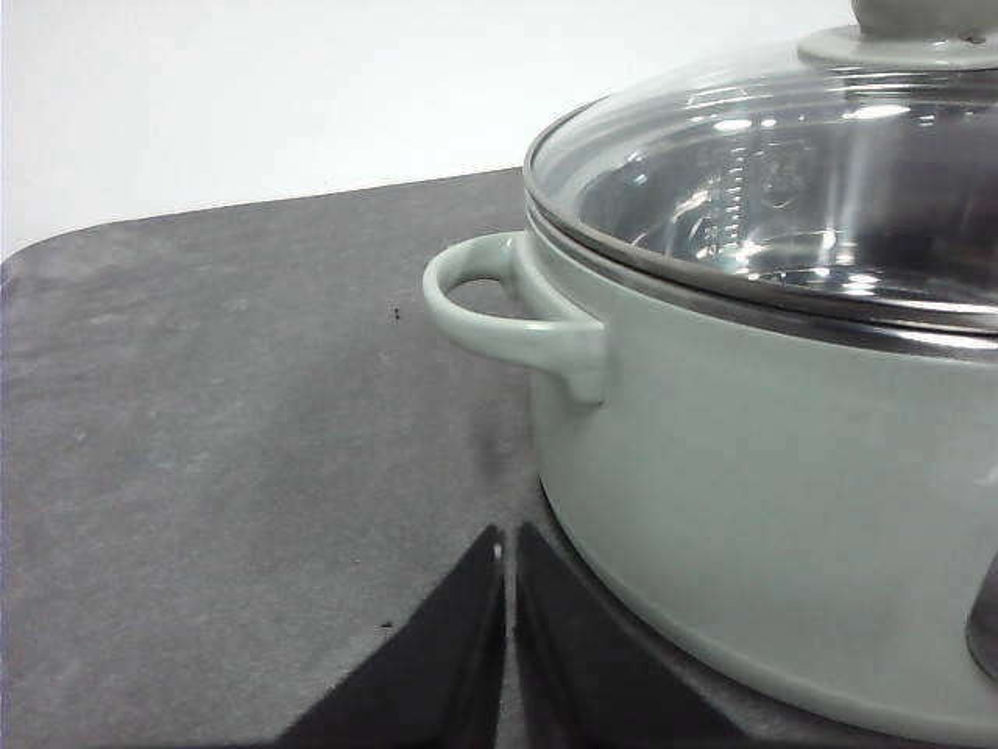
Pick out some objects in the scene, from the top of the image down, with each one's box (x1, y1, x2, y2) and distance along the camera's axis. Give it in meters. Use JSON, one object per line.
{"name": "glass pot lid", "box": [526, 0, 998, 334], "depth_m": 0.326}
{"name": "light green cooking pot", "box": [424, 34, 998, 746], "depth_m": 0.146}

